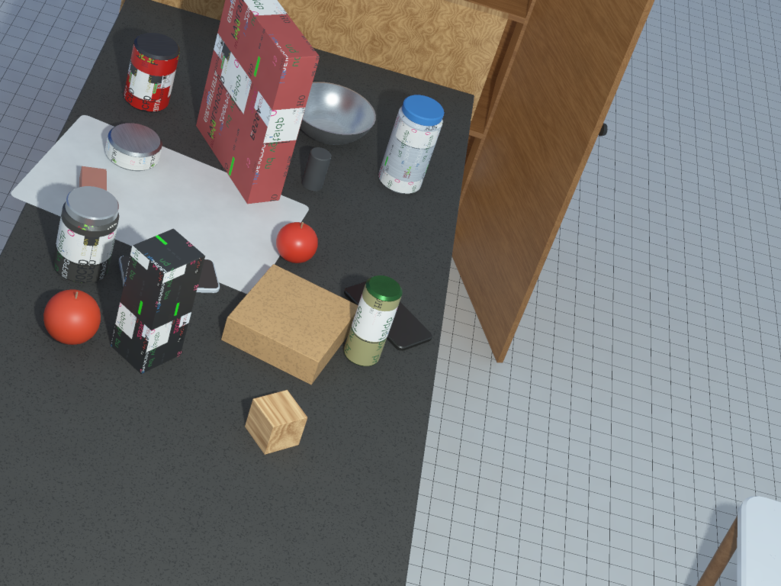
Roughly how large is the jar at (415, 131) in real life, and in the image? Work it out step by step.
Real size ≈ 16.3 cm
Edge pixels: (395, 192), (427, 97)
Size in the image = √((427 − 395)² + (192 − 97)²) = 100 px
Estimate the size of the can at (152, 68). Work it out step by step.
Real size ≈ 12.6 cm
Edge pixels: (144, 110), (159, 33)
Size in the image = √((159 − 144)² + (110 − 33)²) = 78 px
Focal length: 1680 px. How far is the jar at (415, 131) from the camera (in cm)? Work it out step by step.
Distance = focal length × real size / size in the image = 1680 × 16.3 / 100 = 273.8 cm
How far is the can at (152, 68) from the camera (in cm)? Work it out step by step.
Distance = focal length × real size / size in the image = 1680 × 12.6 / 78 = 271.4 cm
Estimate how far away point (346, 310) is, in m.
2.41
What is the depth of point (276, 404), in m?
2.22
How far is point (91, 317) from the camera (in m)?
2.25
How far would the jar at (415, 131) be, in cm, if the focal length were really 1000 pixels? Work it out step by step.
Distance = focal length × real size / size in the image = 1000 × 16.3 / 100 = 163.0 cm
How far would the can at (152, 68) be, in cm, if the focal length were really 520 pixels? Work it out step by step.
Distance = focal length × real size / size in the image = 520 × 12.6 / 78 = 84.0 cm
